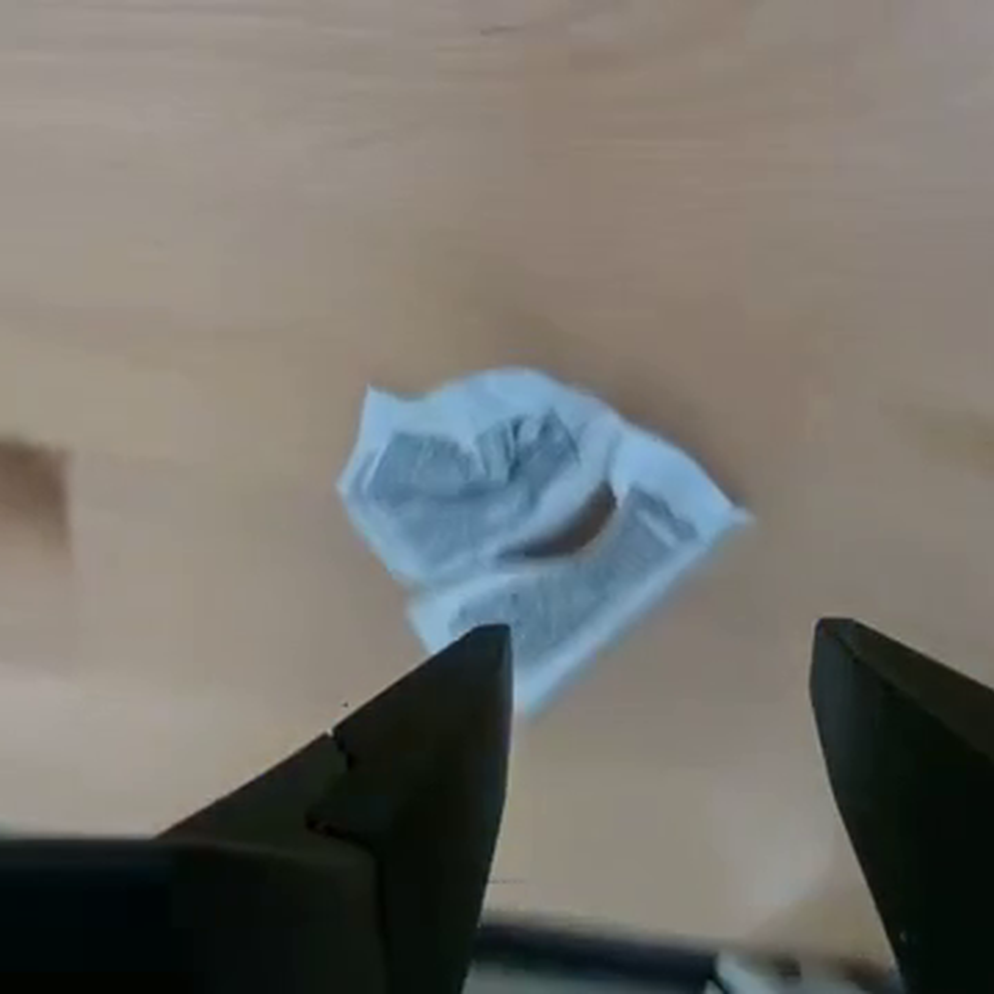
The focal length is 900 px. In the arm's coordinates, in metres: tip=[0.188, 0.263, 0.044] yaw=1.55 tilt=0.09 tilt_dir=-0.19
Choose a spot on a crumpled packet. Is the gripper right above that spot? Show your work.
Crumpled packet: pixel (523, 520)
Going straight down, the gripper lands at: (642, 493)
Offset right in the image ≈ -0.020 m
Offset up in the image ≈ -0.005 m
Image right, in the arm's axes = (cos(yaw), sin(yaw)) = (cos(1.55), sin(1.55)) = (0.021, 1.000)
Image up, in the arm's axes = (-sin(yaw), cos(yaw)) = (-1.000, 0.021)
Move = offset right × image right + offset up × image up = -0.020 × (0.021, 1.000) + (-0.005) × (-1.000, 0.021) = (0.005, -0.020) m
Goal = tip + move = (0.188, 0.263) + (0.005, -0.020) = (0.193, 0.243) m
Length of the move = √(0.005² + (-0.020)²) = 0.021 m
Lined up (within 0.02 m)? 0.021 ≥ 0.02, so no
